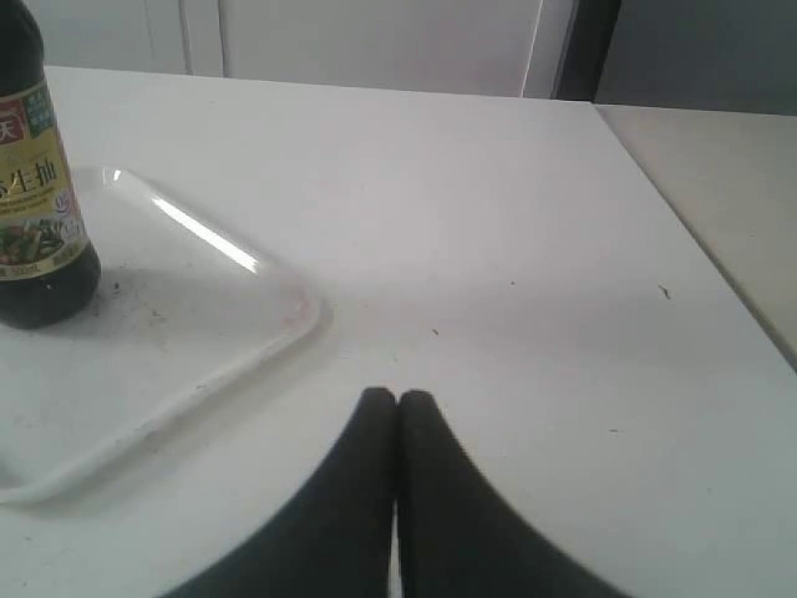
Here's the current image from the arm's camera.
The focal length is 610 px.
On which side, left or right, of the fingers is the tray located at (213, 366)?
Left, no doubt.
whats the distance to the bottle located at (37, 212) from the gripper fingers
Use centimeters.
Roughly 26.9 centimeters.
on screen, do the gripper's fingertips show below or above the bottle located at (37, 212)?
In the frame, the gripper's fingertips are below the bottle located at (37, 212).
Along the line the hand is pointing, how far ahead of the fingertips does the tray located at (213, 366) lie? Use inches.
7.8 inches ahead.
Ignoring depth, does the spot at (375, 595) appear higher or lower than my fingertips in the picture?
The spot at (375, 595) is lower in the picture.
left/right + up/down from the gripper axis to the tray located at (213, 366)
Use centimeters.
It's 9.7 centimeters to the left and 9.4 centimeters down in the gripper's frame.
